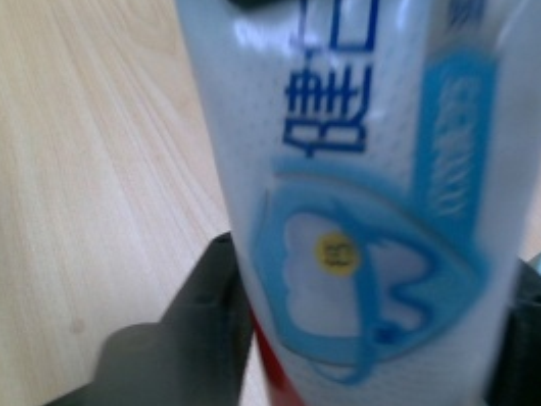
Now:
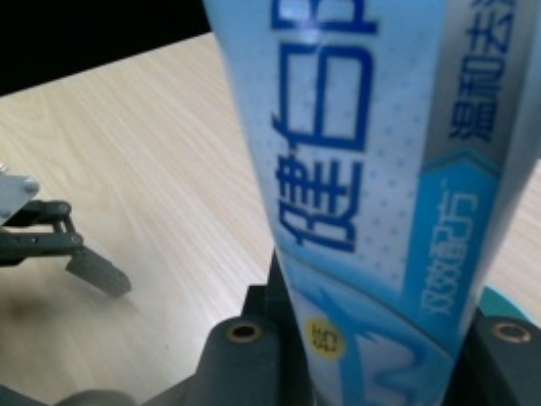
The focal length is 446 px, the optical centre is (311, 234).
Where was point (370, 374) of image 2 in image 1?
on the gripper
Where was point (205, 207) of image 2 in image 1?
hidden
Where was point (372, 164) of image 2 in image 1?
moved
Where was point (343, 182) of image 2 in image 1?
moved
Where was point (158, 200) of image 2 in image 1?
hidden
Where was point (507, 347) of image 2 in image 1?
on the gripper
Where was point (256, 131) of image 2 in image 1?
moved
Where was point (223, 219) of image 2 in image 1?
hidden
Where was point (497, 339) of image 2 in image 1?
on the gripper
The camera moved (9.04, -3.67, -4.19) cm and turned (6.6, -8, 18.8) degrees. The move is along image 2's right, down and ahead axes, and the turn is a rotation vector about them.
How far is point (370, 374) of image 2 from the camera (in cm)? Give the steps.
Match in image 1: it moves with the camera, so can't triangulate
Depth ≈ 6.9 cm
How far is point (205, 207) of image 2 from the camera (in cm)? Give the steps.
Match in image 1: hidden, so can't triangulate
Depth ≈ 37.3 cm
